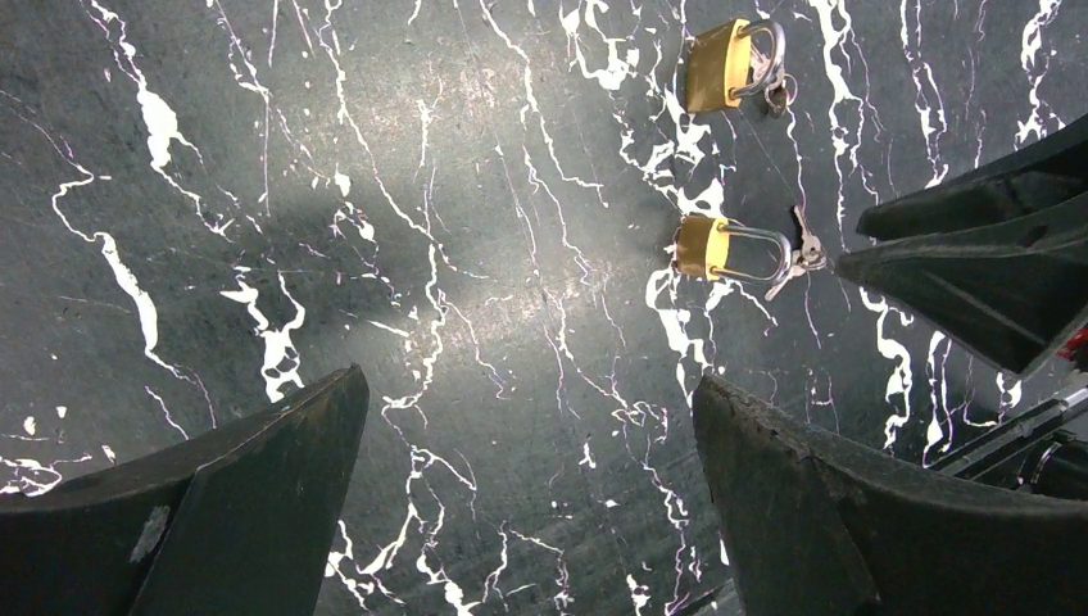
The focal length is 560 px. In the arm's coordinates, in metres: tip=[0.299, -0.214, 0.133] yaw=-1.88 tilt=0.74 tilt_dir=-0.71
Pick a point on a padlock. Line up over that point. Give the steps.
Padlock: pixel (719, 63)
Where the gripper would land: (445, 302)
Offset right in the image ~ 0.121 m
Offset up in the image ~ 0.107 m
Image right, in the arm's axes = (cos(yaw), sin(yaw)) = (cos(-1.88), sin(-1.88)) = (-0.304, -0.953)
Image up, in the arm's axes = (-sin(yaw), cos(yaw)) = (0.953, -0.304)
Move = offset right * image right + offset up * image up = 0.121 * (-0.304, -0.953) + 0.107 * (0.953, -0.304) = (0.065, -0.148) m
Goal = tip + move = (0.299, -0.214) + (0.065, -0.148) = (0.364, -0.362) m
Distance to move = sqrt(0.065**2 + (-0.148)**2) = 0.162 m
Lined up to begin with (within 0.02 m)? 0.162 >= 0.02, so no
